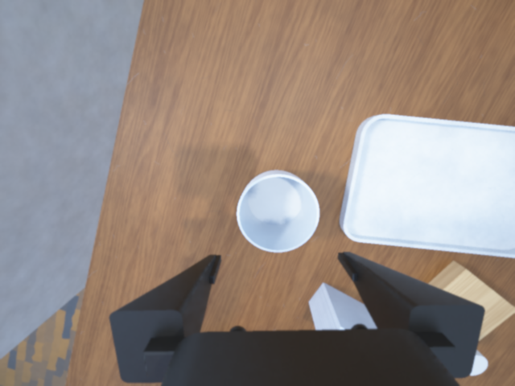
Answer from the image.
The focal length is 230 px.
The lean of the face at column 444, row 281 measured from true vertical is 1°.
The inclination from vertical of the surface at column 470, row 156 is 90°.
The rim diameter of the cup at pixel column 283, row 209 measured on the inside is 6.7 centimetres.
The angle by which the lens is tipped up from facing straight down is 14°.
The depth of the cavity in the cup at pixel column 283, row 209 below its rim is 5.0 centimetres.
